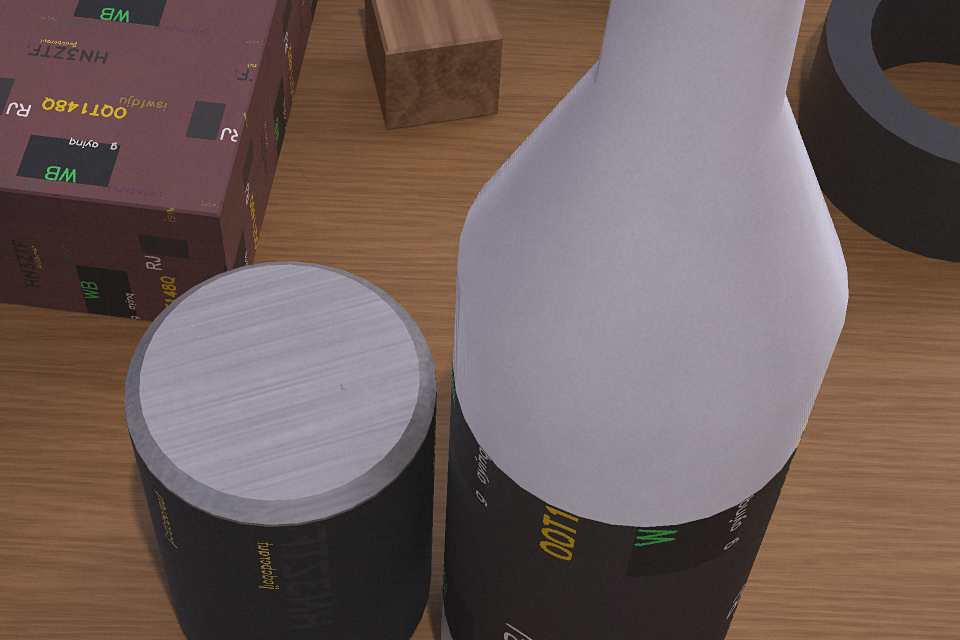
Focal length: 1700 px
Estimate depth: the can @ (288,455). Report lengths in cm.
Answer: 39.1 cm.
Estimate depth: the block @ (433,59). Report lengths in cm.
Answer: 56.6 cm.
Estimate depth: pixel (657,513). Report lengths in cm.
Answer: 33.5 cm.
